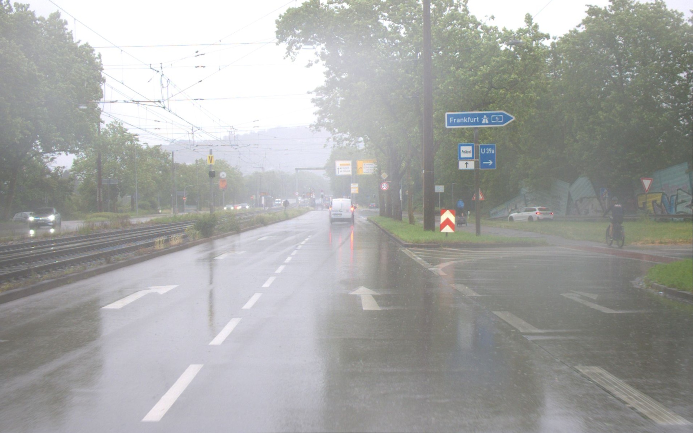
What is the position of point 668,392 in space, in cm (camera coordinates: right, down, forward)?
(264, 146, 1008)

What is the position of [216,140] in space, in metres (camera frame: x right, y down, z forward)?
(-5.29, -2.95, 51.37)

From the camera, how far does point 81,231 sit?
58.7 m

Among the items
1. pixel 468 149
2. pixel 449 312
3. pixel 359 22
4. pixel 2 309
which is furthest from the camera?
pixel 359 22

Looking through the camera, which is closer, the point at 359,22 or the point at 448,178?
the point at 448,178

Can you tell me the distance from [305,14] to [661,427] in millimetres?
52491

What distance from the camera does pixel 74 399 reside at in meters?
9.49

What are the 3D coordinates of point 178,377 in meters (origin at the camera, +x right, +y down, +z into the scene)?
(-1.45, 1.43, 10.76)

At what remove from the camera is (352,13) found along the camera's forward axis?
2320 inches

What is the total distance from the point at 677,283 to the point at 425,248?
62.3 feet

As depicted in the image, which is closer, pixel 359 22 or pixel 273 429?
pixel 273 429

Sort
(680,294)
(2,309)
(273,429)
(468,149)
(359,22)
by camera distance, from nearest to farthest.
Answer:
(273,429)
(2,309)
(680,294)
(468,149)
(359,22)

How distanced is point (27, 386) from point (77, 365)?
1422 millimetres

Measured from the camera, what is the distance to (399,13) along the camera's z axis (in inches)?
2114

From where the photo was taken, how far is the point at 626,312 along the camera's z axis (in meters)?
44.0

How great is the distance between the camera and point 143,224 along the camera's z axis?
257 ft

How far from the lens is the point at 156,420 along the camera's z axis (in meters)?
8.68

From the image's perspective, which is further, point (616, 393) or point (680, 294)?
point (680, 294)

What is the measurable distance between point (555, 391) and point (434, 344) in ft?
15.2

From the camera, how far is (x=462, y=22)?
58654 mm

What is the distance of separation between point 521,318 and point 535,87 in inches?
595

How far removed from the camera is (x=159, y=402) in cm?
927

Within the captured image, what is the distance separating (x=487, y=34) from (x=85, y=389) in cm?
4949
